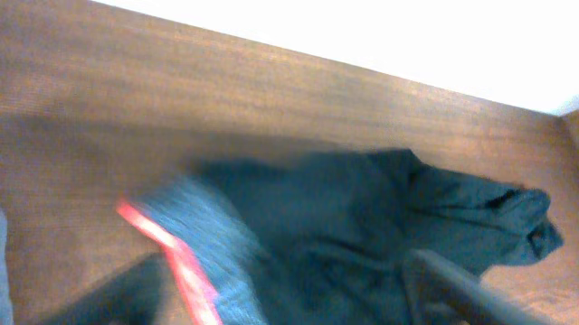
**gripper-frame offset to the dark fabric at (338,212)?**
Right 0.060 m, down 0.144 m, forward 0.230 m

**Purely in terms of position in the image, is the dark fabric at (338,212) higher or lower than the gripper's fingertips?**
Higher

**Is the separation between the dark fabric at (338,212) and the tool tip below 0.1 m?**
No

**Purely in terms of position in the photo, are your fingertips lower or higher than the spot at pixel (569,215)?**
Lower

